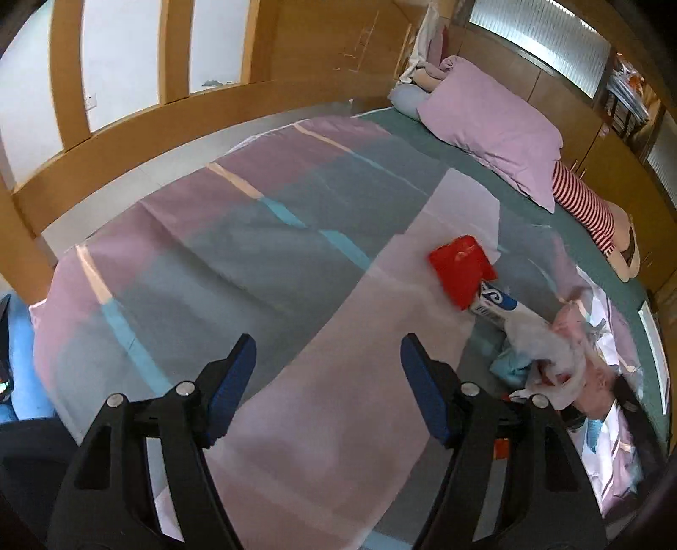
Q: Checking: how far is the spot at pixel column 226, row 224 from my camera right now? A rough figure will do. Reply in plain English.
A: That's 0.25 metres.
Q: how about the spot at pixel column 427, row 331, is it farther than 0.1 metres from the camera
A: Yep
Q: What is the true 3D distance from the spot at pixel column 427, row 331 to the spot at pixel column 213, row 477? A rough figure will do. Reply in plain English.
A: They're about 0.21 metres apart.
